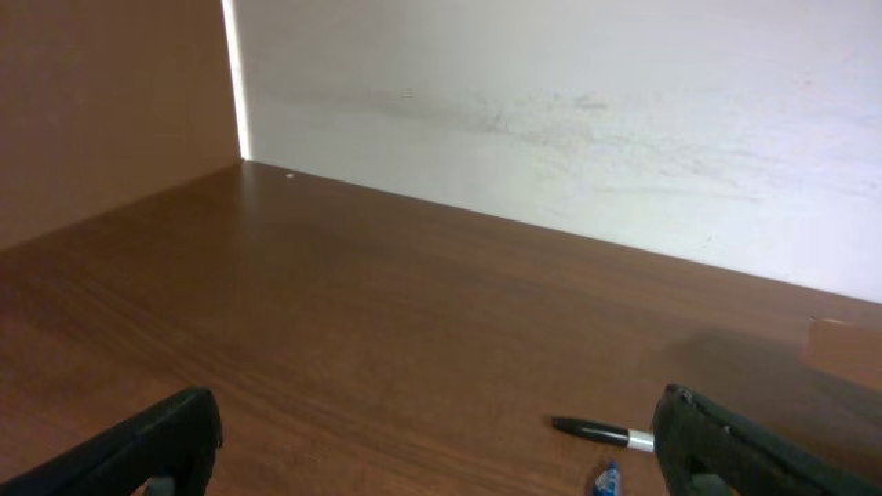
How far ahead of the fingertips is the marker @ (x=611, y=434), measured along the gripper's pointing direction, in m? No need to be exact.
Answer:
0.15
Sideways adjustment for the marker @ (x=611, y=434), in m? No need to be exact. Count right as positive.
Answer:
0.12
